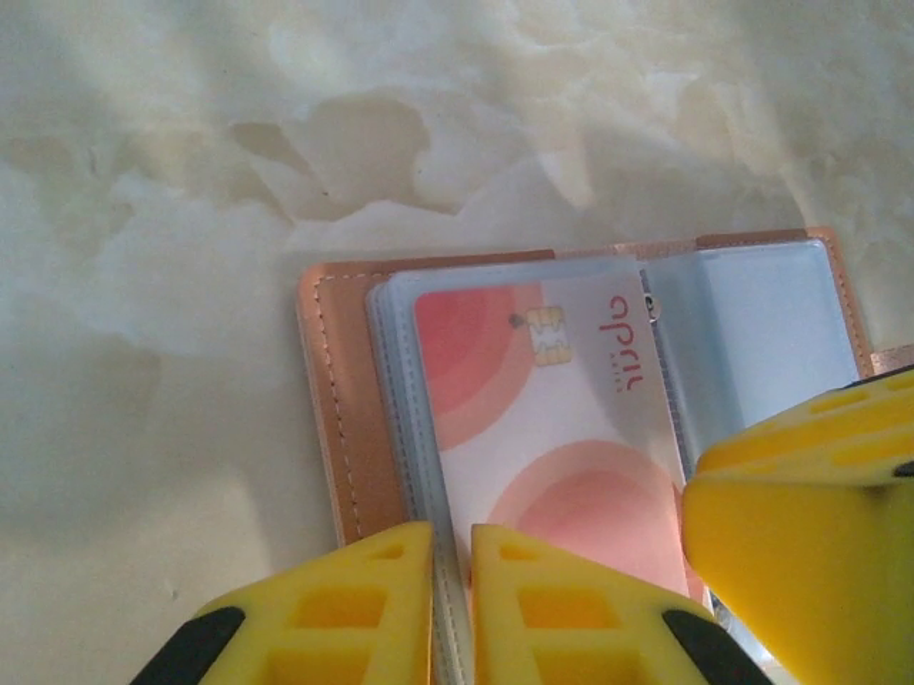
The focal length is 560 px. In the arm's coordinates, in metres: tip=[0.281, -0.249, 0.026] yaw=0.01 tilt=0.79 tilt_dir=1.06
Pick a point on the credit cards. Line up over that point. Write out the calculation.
Credit cards: at (557, 413)
Where the gripper would land: (448, 550)
Gap right in the image ~ 0.022 m
Gap up in the image ~ 0.024 m
Image right, in the arm's axes = (cos(yaw), sin(yaw)) = (cos(0.01), sin(0.01)) = (1.000, 0.010)
Image up, in the arm's axes = (-sin(yaw), cos(yaw)) = (-0.010, 1.000)
Move = gap right * image right + gap up * image up = 0.022 * (1.000, 0.010) + 0.024 * (-0.010, 1.000) = (0.022, 0.024) m
Target = tip + move = (0.281, -0.249) + (0.022, 0.024) = (0.303, -0.225) m
Distance to move = sqrt(0.022**2 + 0.024**2) = 0.033 m
Already lined up (within 0.02 m)? 0.033 >= 0.02, so no
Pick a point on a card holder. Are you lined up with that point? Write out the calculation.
Card holder: at (343, 413)
Where the gripper would land: (448, 550)
Gap right in the image ~ -0.017 m
Gap up in the image ~ 0.023 m
Image right, in the arm's axes = (cos(yaw), sin(yaw)) = (cos(0.01), sin(0.01)) = (1.000, 0.010)
Image up, in the arm's axes = (-sin(yaw), cos(yaw)) = (-0.010, 1.000)
Move = gap right * image right + gap up * image up = -0.017 * (1.000, 0.010) + 0.023 * (-0.010, 1.000) = (-0.017, 0.023) m
Target = tip + move = (0.281, -0.249) + (-0.017, 0.023) = (0.264, -0.226) m
Distance to move = sqrt((-0.017)**2 + 0.023**2) = 0.029 m
Lined up (within 0.02 m)? 0.029 >= 0.02, so no
